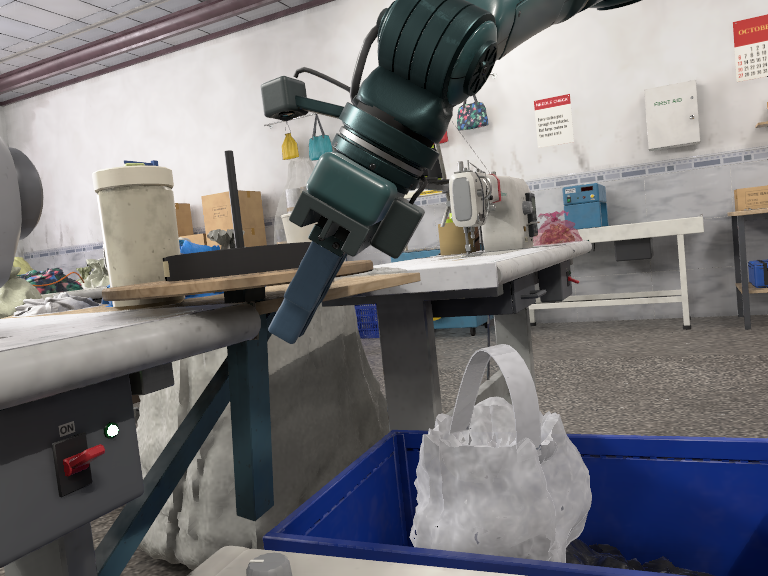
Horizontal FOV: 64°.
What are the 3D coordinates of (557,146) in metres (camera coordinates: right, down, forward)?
(1.471, -1.200, 5.194)

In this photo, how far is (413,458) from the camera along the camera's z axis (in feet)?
3.284

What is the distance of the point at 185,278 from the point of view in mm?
634

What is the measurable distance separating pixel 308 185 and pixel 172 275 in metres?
0.340

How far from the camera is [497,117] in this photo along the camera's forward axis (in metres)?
5.390

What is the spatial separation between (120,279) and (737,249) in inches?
192.26

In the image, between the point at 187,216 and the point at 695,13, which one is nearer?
the point at 695,13

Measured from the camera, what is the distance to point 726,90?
15.146 ft

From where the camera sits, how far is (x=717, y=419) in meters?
2.400

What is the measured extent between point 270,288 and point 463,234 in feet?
3.441

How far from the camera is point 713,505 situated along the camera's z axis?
833 millimetres

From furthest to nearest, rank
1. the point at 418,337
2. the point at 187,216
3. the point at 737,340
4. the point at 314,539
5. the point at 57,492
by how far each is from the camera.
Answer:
the point at 187,216 > the point at 737,340 > the point at 418,337 > the point at 314,539 > the point at 57,492

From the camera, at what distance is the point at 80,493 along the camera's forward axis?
1.644 ft

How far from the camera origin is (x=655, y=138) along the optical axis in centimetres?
472.5

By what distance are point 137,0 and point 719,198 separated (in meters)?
5.506

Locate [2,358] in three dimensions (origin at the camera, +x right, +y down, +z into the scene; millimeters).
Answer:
(-255, 47, 409)

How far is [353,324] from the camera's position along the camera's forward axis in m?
1.905

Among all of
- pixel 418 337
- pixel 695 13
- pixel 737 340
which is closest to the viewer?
pixel 418 337

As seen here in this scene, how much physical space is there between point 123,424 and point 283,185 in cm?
608.0

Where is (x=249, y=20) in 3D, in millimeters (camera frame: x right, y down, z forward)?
(-1400, -2784, 6374)

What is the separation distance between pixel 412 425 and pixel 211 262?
742 millimetres

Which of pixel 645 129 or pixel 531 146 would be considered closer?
pixel 645 129
